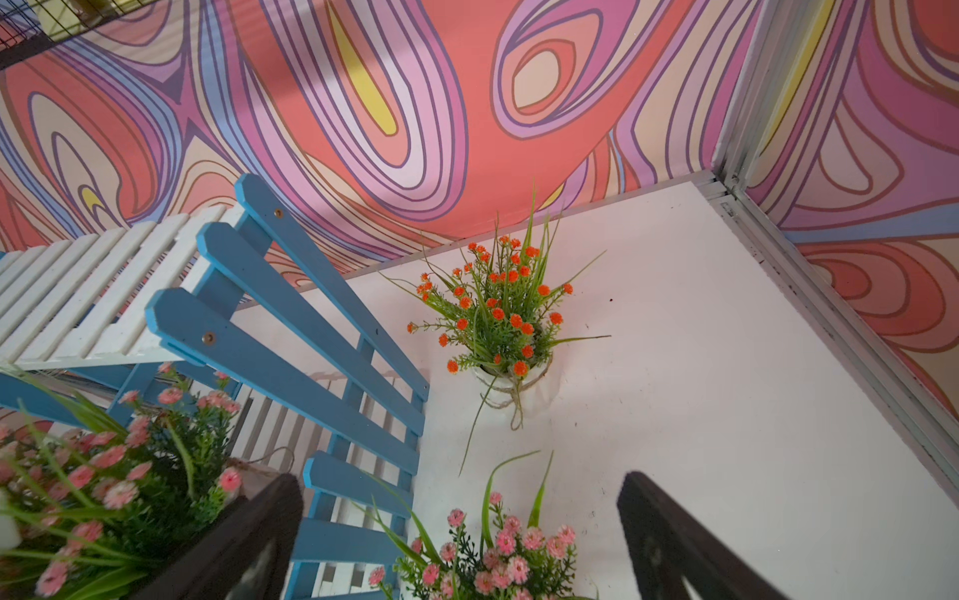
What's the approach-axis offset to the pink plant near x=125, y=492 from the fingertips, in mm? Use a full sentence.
Measured along the approach axis, the fingertips are short of the pink plant near x=125, y=492 by 57 millimeters.

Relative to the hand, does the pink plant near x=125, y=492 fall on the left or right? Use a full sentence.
To grasp the pink plant near x=125, y=492, the jaws have to slide left.

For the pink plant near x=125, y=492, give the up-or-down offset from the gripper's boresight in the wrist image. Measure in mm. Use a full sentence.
From the hand camera's perspective, the pink plant near x=125, y=492 is offset from the gripper centerline by 83 millimeters down.

